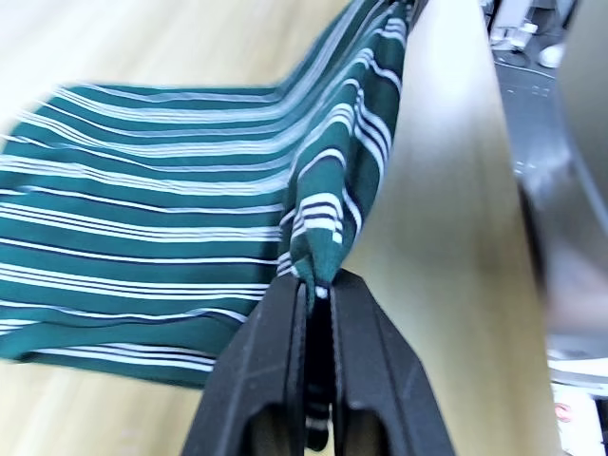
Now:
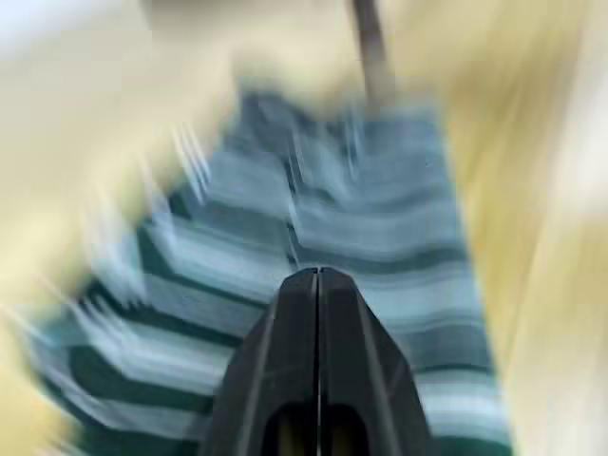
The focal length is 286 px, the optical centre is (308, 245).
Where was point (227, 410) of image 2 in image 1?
on the gripper
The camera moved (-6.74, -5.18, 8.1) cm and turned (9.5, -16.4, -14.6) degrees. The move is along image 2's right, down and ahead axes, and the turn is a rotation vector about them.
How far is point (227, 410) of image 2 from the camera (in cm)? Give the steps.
In image 1: it moves with the camera, so can't triangulate
Estimated depth ≈ 5.3 cm
